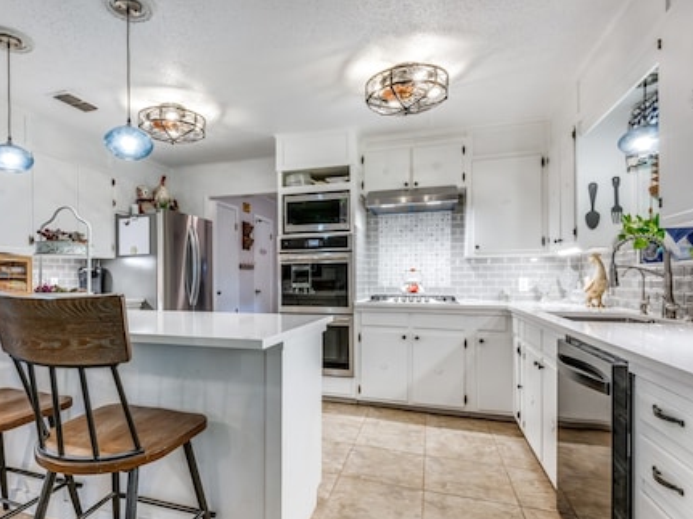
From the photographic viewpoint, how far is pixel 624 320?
2.47 m

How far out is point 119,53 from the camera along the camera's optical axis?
7.48 ft

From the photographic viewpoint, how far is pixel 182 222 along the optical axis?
403 cm

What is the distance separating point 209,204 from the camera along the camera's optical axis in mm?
4626

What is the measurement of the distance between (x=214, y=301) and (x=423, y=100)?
3.06 m

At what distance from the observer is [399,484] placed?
2.20 metres

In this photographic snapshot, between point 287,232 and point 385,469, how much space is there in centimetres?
214

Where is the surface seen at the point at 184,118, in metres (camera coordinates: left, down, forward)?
(1.08, -0.92, 2.63)

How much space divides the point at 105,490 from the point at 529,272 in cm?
349

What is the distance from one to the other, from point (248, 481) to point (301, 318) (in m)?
0.68

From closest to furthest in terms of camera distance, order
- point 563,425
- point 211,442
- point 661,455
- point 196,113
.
point 661,455, point 211,442, point 563,425, point 196,113

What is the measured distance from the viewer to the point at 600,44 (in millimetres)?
2515

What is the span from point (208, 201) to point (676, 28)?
13.1ft

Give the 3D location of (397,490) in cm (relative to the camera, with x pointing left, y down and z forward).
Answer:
(-24, 118, 213)

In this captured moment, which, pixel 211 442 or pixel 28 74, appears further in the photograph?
pixel 28 74

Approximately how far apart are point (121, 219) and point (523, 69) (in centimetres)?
351

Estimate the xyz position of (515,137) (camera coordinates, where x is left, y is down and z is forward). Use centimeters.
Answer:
(-133, -99, 366)

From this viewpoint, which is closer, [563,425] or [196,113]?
[563,425]

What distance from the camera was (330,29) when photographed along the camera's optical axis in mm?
2214

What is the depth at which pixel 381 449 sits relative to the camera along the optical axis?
8.67 ft

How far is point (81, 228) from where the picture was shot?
3.45 m

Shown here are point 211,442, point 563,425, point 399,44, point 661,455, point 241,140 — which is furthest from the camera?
point 241,140
